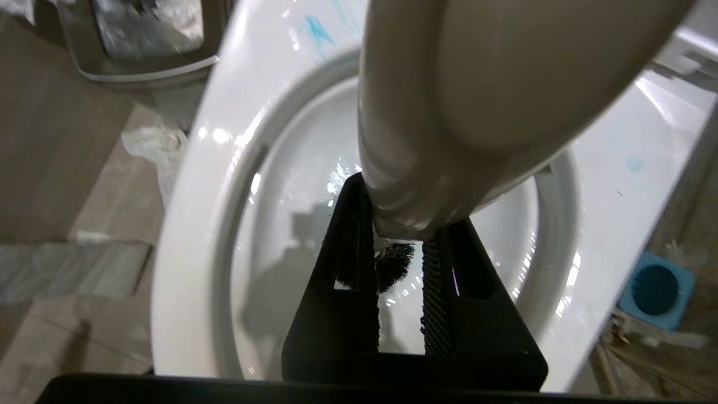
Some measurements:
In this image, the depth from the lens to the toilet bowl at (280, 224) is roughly 38.3cm.
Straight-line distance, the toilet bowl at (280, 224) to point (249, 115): 13.7cm.
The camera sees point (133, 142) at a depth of 67.8cm.
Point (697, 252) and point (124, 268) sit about 96.5cm from each other.
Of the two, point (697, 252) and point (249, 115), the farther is point (697, 252).
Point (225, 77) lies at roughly 27.9cm from the camera.
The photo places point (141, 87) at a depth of 40.8cm.
